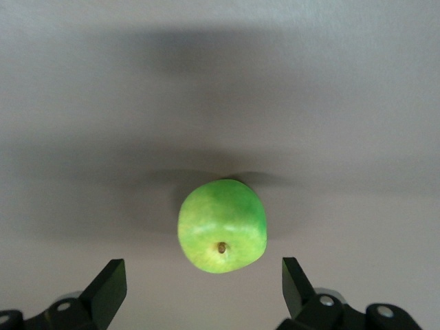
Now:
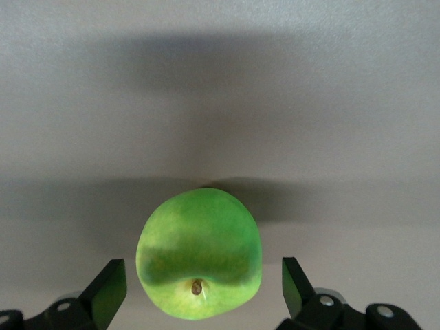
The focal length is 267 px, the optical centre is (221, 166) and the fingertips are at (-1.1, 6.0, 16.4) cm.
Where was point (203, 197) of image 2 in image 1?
[227, 185]
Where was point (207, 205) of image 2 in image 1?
[230, 191]
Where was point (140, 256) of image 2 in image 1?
[183, 226]
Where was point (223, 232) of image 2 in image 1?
[242, 209]
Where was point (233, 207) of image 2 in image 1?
[248, 194]
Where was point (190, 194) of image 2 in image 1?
[217, 183]
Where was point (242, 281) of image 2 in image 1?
[254, 244]
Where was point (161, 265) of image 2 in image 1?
[199, 231]
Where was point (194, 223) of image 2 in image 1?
[224, 203]
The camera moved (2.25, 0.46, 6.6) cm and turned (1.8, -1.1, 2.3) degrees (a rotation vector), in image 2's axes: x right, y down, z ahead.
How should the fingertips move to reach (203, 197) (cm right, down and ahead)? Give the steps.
In image 1: (227, 185)
Lens distortion: small
With the camera's turn undone = (227, 185) rotated by (-1.8, 1.1, -2.3) degrees = (233, 193)
Disparity in x = 233 − 203 = 30 px
Pixels from centre = 233 − 221 = 12 px
Depth = (focal length × move right − pixels from centre × move ahead) ÷ disparity = (267 × 2.25 − 12 × 6.6) ÷ 30 = (600.75 − 79.2) ÷ 30 = 521.55 ÷ 30 = 17.4 cm
Right of the camera = (x − centre x) × depth ÷ focal length = (203 − 221) × 17.4 ÷ 267 = -1.2 cm
Down from the camera = (y − centre y) × depth ÷ focal length = (197 − 166) × 17.4 ÷ 267 = 2.0 cm
From the fingertips = (right, down, depth) − fingertips = (-1.2, 2.0, 17.4) − (-1.1, 6.0, 16.4) = (-0.1, -4.0, 1.0) cm
Between the fingers? no
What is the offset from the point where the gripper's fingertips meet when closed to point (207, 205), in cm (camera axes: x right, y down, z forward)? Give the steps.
In image 1: (230, 191)
Lens distortion: small
With the camera's turn undone = (230, 191) rotated by (-1.8, 1.1, -2.3) degrees = (236, 199)
Disparity in x = 236 − 207 = 29 px
Pixels from centre = 236 − 221 = 15 px
Depth = (focal length × move right − pixels from centre × move ahead) ÷ disparity = (267 × 2.25 − 15 × 6.6) ÷ 29 = (600.75 − 99) ÷ 29 = 501.75 ÷ 29 = 17.3 cm
Right of the camera = (x − centre x) × depth ÷ focal length = (207 − 221) × 17.3 ÷ 267 = -0.9 cm
Down from the camera = (y − centre y) × depth ÷ focal length = (205 − 166) × 17.3 ÷ 267 = 2.5 cm
From the fingertips = (right, down, depth) − fingertips = (-0.9, 2.5, 17.3) − (-1.1, 6.0, 16.4) = (0.2, -3.5, 0.9) cm
Between the fingers? no
